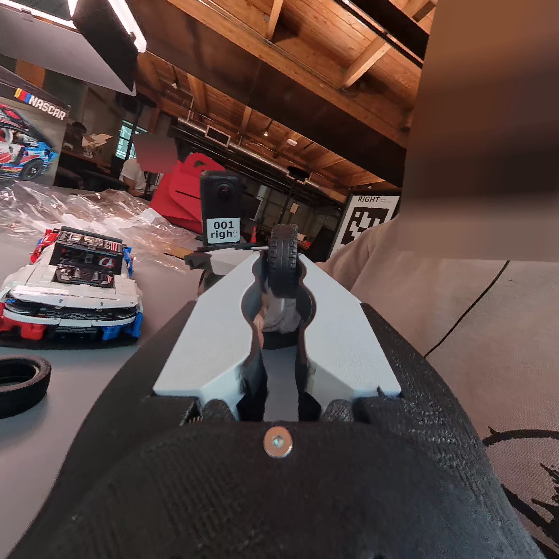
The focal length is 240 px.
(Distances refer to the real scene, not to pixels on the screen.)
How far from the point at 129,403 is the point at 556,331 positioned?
0.25 metres

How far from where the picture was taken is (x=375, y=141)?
407.3cm

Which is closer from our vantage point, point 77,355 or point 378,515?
point 378,515

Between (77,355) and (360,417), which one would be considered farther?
(77,355)

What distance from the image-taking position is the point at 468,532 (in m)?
0.04

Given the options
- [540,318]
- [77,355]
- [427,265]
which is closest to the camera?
[540,318]

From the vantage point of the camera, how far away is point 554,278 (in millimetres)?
178

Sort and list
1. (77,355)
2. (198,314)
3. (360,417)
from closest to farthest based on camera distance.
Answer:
(360,417)
(198,314)
(77,355)

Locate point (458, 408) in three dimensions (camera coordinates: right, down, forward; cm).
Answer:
(4.5, 3.2, 6.1)

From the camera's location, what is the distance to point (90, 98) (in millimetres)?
4726

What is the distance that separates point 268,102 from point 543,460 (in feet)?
14.29

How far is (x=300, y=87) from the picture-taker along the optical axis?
353.0 centimetres

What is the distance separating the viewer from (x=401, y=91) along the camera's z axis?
11.792 ft

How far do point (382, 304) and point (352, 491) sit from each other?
0.29m

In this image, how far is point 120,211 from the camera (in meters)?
0.60

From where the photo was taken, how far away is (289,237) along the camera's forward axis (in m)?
0.12

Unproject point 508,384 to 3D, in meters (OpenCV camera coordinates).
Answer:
(0.167, 0.077, 0.176)

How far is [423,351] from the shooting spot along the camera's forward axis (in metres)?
0.24

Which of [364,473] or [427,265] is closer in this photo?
[364,473]

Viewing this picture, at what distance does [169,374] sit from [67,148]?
3.65 metres

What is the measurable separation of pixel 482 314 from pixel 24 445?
0.35 metres

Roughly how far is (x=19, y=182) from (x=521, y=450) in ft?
2.46

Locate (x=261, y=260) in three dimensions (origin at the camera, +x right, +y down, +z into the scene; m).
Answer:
(-0.009, -0.010, 0.126)
